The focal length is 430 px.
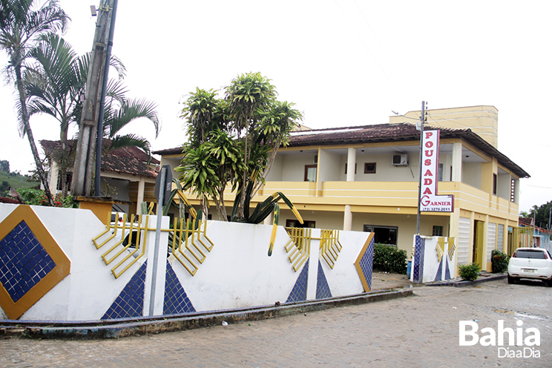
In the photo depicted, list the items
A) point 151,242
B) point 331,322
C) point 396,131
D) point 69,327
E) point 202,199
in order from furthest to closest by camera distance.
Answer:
1. point 396,131
2. point 202,199
3. point 331,322
4. point 151,242
5. point 69,327

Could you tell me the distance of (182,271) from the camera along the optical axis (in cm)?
718

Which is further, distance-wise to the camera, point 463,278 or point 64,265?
point 463,278

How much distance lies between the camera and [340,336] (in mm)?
7195

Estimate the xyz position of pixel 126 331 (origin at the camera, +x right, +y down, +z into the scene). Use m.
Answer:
(-2.03, 2.00, 5.82)

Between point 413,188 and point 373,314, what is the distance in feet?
39.3

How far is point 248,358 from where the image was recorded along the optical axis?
18.0 ft

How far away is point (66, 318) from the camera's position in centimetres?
573

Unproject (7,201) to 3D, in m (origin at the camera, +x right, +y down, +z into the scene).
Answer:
(-7.73, 0.50, 12.34)

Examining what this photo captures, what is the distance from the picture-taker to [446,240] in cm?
1811

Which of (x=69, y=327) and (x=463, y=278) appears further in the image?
(x=463, y=278)

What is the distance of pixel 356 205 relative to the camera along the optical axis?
21.7 metres

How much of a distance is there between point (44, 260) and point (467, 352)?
629 centimetres

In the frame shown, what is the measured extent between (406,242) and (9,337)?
63.9ft

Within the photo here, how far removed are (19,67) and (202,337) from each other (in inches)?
254

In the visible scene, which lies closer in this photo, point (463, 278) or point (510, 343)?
point (510, 343)

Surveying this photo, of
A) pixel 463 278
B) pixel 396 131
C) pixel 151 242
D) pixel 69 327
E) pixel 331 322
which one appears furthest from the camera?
pixel 396 131

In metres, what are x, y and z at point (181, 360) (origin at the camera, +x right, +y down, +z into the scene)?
(-1.13, 2.11, 5.13)

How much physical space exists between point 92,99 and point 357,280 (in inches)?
316

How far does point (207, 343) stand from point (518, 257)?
17.1 metres

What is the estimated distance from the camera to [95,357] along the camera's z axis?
16.1 feet

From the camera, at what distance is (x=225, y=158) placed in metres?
9.43

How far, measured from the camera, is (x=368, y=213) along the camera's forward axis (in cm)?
2331
